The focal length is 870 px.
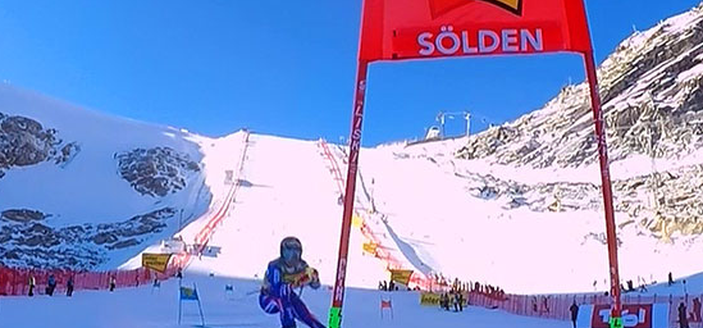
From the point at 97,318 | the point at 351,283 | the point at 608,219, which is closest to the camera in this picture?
the point at 608,219

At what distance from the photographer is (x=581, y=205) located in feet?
217

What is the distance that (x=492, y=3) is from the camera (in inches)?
395

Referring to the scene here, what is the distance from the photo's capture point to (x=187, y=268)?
4523cm

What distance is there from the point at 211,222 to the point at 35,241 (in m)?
11.3

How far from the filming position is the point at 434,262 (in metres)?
52.5

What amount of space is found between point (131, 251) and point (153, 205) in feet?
45.3

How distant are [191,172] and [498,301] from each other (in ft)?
158

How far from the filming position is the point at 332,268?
45.2 m

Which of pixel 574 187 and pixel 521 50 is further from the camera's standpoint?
pixel 574 187

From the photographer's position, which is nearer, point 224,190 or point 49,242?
point 49,242

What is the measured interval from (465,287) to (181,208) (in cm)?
2995

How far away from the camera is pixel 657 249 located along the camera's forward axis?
50926mm

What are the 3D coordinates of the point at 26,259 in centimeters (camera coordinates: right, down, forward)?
(-1939, 565, 5281)

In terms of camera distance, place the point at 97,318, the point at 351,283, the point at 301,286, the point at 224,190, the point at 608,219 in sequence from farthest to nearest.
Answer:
1. the point at 224,190
2. the point at 351,283
3. the point at 97,318
4. the point at 301,286
5. the point at 608,219

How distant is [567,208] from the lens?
6564 centimetres

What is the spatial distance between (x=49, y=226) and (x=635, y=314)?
47.4 metres

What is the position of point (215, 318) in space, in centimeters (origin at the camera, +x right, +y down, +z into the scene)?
(-330, 374, 2148)

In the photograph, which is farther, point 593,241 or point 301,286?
point 593,241

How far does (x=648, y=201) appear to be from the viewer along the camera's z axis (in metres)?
61.3

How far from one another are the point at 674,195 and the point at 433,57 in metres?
55.2

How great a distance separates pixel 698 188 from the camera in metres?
61.7

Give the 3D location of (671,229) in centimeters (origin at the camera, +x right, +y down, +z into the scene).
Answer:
(1956, 401, 5258)
